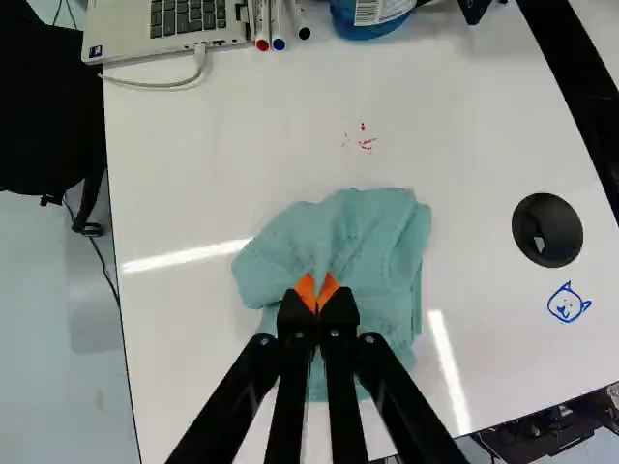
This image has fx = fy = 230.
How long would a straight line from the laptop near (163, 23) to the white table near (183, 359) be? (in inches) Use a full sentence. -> Between the laptop near (163, 23) and the white table near (183, 359), the distance is 16.7 in.
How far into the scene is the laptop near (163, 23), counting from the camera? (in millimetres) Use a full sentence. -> The camera sees the laptop near (163, 23) at a depth of 301 mm.
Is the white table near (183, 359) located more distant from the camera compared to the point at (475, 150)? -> no
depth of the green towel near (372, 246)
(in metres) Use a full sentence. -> Along the camera's viewing axis, the green towel near (372, 246) is 0.210 m out.
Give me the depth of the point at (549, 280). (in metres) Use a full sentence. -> The point at (549, 280) sits 0.261 m from the camera.
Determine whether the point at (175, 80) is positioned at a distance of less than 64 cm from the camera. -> yes
